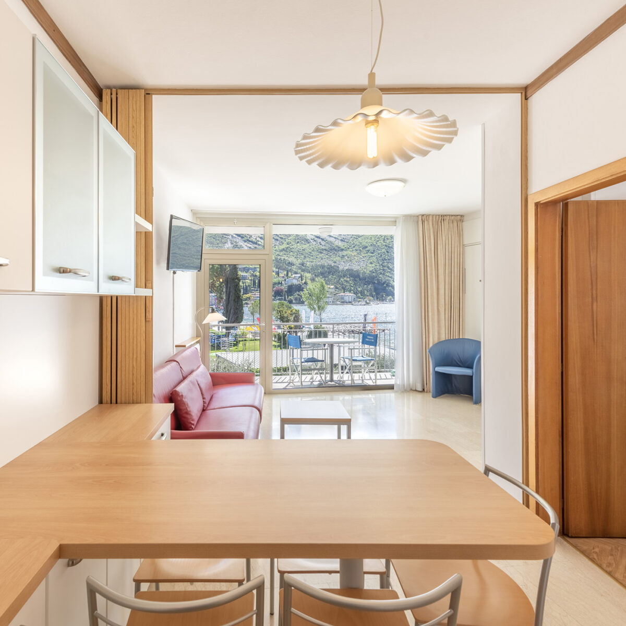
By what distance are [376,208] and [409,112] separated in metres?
4.74

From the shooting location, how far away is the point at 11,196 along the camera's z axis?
1015 millimetres

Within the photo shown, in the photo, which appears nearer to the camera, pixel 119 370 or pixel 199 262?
pixel 119 370

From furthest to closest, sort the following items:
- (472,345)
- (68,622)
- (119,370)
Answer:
(472,345) → (119,370) → (68,622)

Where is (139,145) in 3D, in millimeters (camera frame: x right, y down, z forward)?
(-993, -957, 2396)

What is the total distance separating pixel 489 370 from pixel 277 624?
76.8 inches

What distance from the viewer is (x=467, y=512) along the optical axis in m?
1.11

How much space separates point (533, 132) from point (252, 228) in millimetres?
4193

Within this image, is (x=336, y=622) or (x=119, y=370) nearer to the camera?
(x=336, y=622)

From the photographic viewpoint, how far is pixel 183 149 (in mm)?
3422

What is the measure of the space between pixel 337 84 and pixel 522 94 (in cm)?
112

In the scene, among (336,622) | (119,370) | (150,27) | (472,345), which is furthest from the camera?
(472,345)

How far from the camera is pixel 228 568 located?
1.47 meters

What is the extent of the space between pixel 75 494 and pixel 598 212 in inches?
111

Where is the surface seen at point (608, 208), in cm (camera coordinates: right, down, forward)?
(168, -59, 238)

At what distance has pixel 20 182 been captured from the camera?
1.05 m

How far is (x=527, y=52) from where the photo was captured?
2.11 meters

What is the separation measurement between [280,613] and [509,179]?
2615 millimetres

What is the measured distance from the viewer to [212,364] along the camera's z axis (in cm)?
616

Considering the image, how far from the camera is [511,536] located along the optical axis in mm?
1006

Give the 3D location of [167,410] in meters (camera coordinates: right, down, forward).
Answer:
(-0.79, 0.53, 2.27)

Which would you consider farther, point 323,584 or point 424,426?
point 424,426

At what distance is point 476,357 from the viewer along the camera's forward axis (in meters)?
5.51
